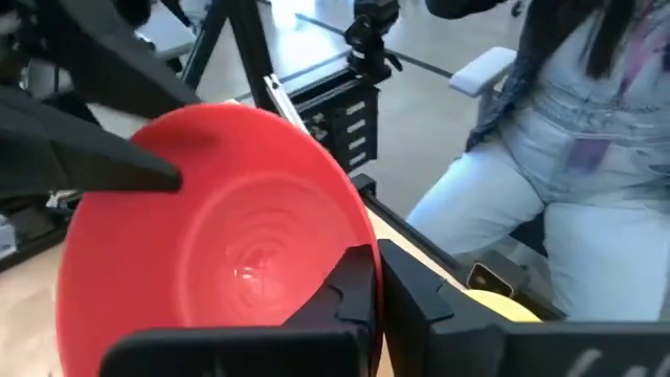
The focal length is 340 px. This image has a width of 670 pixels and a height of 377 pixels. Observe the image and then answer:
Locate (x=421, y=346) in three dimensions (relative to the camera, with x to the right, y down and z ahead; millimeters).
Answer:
(15, 28, 62)

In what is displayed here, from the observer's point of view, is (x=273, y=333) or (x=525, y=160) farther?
(x=525, y=160)

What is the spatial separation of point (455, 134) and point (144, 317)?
1.713 m

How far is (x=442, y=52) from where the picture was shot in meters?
2.274

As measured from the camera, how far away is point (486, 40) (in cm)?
234.5

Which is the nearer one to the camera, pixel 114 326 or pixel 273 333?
pixel 273 333

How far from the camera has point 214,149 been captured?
134 millimetres

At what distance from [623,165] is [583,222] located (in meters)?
0.130

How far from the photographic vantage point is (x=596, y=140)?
601 mm

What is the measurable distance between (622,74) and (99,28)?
0.676m

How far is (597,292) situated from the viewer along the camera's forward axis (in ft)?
2.085

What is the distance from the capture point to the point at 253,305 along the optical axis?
5.77 inches

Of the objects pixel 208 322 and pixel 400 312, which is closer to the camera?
pixel 400 312

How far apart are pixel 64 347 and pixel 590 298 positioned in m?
0.797

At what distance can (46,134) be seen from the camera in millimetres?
100

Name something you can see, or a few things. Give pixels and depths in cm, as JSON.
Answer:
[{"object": "bowl", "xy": [209, 230], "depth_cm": 15.0}]

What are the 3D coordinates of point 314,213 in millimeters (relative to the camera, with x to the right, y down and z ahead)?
(-9, 8, 139)

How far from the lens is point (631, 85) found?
1.712 feet
